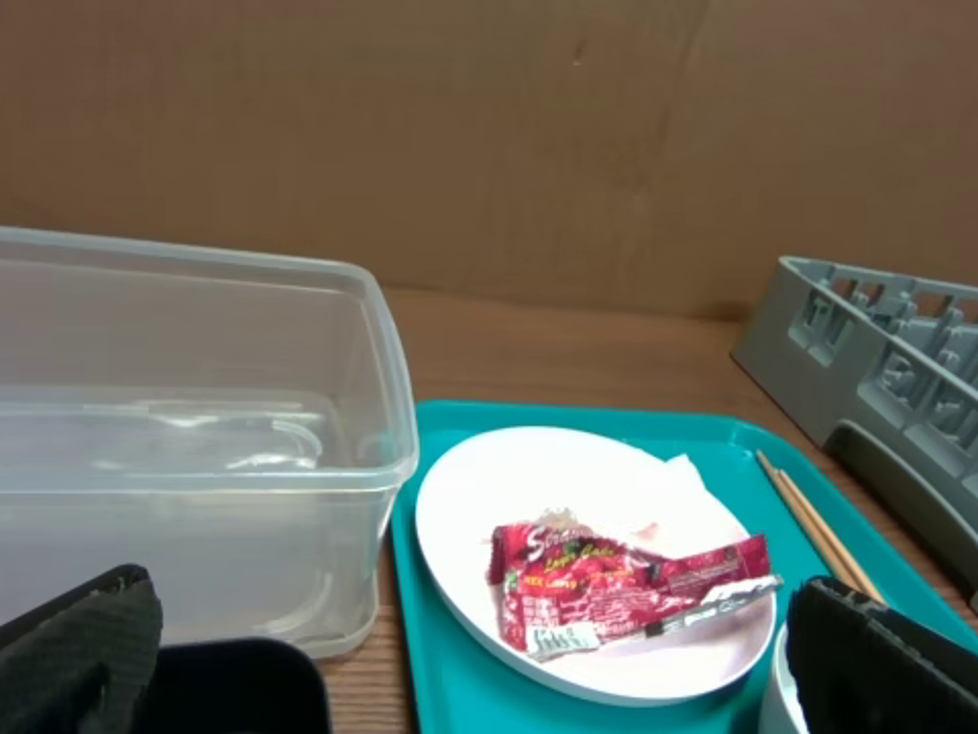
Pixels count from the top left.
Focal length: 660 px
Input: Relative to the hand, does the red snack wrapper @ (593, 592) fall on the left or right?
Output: Right
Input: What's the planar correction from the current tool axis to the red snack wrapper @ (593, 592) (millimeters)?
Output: Right 56 mm; down 158 mm
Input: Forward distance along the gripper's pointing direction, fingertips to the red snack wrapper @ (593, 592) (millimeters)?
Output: 162 mm
